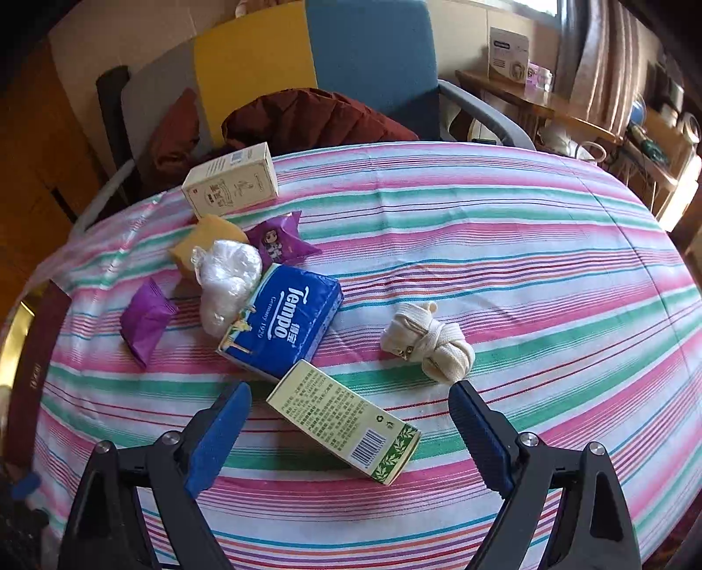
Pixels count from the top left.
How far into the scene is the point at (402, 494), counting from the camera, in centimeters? approximately 11.6 cm
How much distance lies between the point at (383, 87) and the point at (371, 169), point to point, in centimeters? approximately 60.5 cm
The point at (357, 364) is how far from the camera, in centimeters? approximately 16.3 cm
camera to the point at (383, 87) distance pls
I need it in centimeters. approximately 61.0 cm
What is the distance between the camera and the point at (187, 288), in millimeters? approximately 210 mm
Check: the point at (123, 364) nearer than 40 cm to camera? yes
